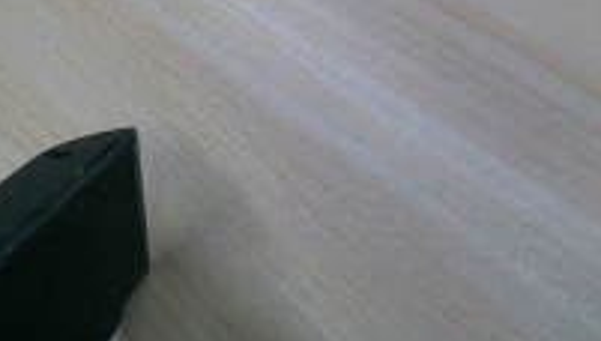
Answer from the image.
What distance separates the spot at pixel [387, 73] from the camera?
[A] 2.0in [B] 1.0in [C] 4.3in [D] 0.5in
C
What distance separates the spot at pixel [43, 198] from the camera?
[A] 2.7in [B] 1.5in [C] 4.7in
A
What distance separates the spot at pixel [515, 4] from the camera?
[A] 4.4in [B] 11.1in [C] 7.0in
A
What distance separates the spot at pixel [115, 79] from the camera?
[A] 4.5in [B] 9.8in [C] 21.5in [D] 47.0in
A
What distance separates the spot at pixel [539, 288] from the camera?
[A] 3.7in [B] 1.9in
A
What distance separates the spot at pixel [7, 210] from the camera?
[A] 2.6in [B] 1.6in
A
